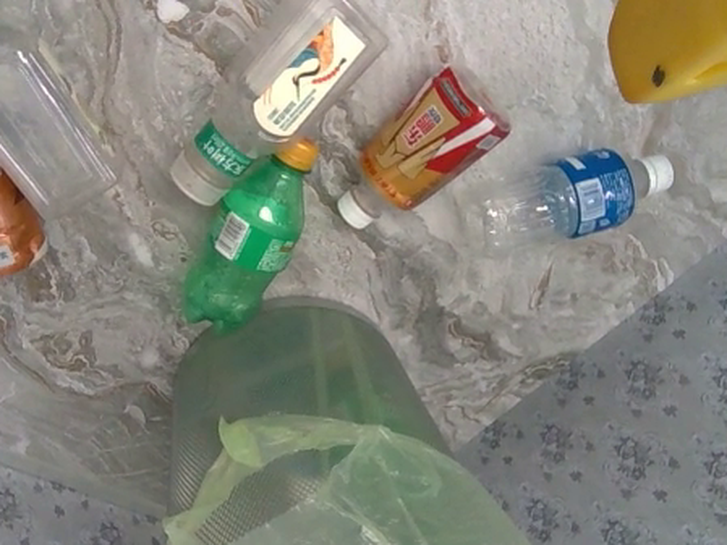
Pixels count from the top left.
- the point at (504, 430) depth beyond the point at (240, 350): 29 centimeters
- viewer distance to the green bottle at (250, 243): 44 centimeters
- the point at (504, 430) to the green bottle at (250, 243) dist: 47 centimeters
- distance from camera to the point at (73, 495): 62 centimeters
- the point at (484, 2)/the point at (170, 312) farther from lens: The point at (170, 312)
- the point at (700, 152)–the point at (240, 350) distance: 43 centimeters
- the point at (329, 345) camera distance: 49 centimeters
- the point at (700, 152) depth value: 58 centimeters
